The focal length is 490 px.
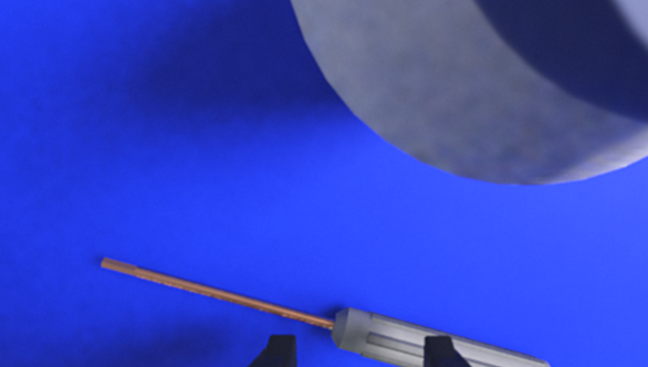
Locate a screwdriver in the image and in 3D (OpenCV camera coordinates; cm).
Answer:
[386, 337], at (1.8, 4.5, 14.3)

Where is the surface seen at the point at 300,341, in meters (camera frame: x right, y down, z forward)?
(-0.008, 0.051, 0.160)

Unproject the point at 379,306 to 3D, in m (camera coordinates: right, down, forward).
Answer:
(0.018, 0.039, 0.154)

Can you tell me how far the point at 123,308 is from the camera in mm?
160

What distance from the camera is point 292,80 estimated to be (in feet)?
0.451

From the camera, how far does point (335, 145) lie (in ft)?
0.464

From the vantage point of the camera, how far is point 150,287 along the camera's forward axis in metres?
0.158

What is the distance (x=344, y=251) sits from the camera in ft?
0.492

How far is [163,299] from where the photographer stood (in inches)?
6.24

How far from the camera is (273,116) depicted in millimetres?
141

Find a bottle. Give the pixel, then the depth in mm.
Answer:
(576, 25), 16 mm

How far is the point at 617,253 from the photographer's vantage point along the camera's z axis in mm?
144

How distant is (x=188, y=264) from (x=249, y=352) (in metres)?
0.035

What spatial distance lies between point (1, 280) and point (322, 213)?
10.5 centimetres
